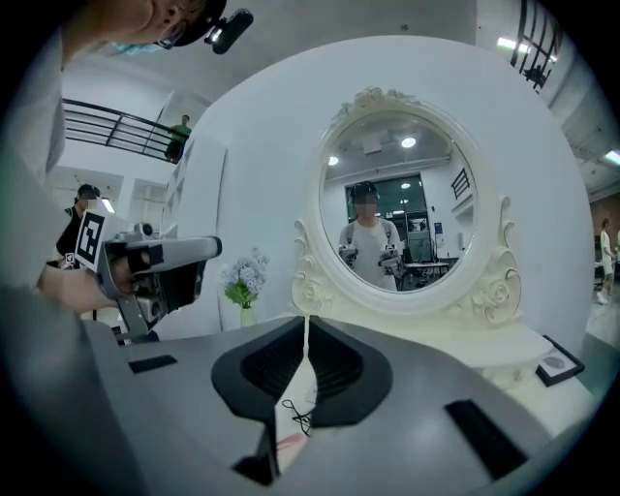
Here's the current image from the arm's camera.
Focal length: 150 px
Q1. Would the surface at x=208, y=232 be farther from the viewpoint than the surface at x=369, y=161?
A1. yes

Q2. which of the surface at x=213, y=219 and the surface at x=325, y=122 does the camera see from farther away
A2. The surface at x=213, y=219 is the farther one.

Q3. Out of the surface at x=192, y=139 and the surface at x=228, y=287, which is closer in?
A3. It looks like the surface at x=228, y=287 is nearer.

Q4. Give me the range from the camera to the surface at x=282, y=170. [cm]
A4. Estimated at 55.6 centimetres.

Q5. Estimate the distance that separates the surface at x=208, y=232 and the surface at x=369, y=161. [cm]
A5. My estimate is 92.6 centimetres.

